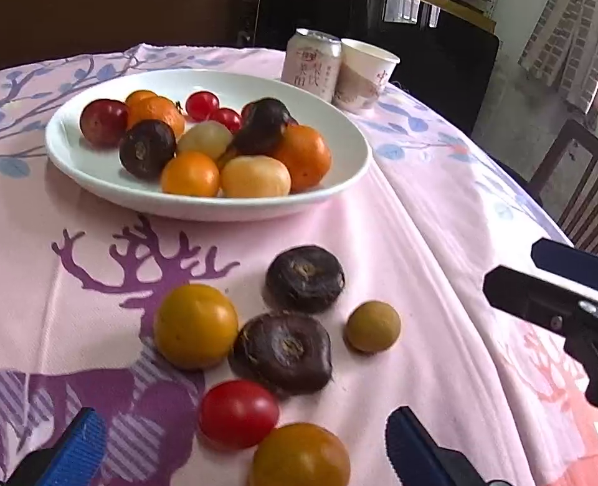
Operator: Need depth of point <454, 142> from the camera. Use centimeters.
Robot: About 44.4 centimeters.
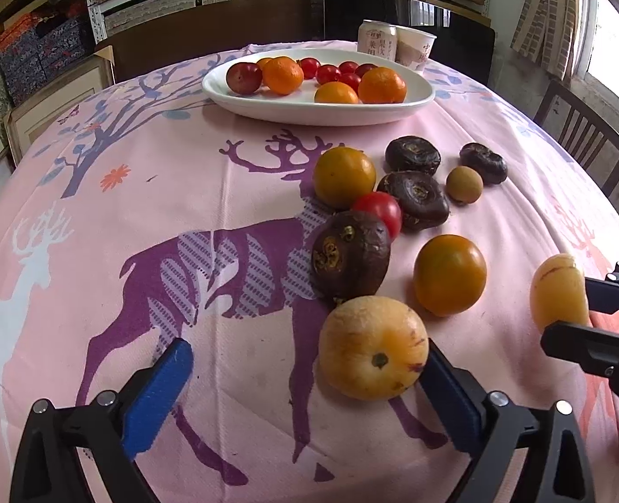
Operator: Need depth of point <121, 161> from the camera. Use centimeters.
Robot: About 19.8 centimeters.
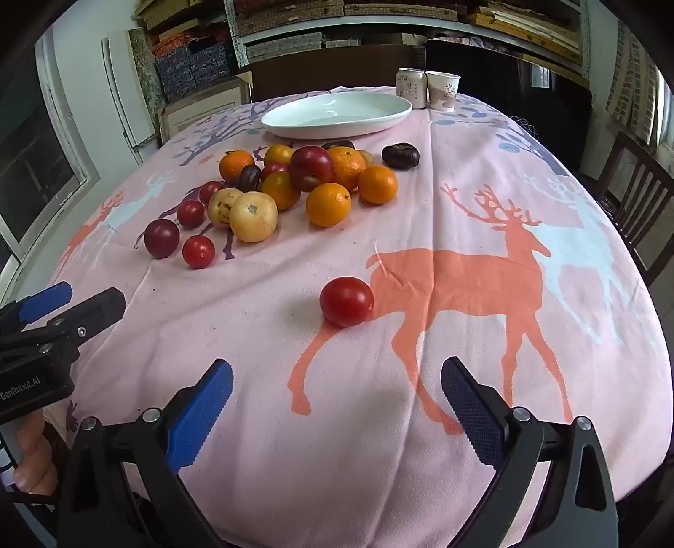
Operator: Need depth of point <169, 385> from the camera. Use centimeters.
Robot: About 12.9 centimeters.
